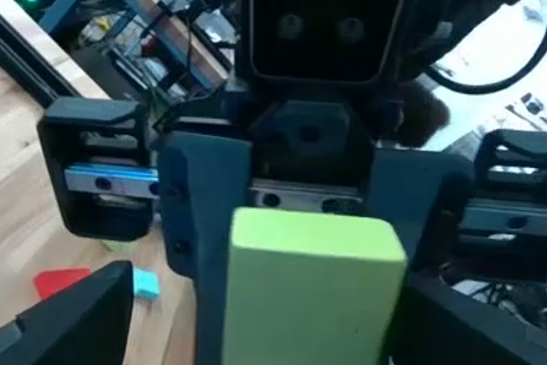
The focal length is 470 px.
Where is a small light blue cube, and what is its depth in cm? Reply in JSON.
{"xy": [146, 288], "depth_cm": 54.2}
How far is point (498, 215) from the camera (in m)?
0.160
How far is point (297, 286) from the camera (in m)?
0.090
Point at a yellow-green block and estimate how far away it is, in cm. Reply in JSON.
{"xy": [316, 264], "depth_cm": 8.8}
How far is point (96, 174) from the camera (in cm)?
17.4
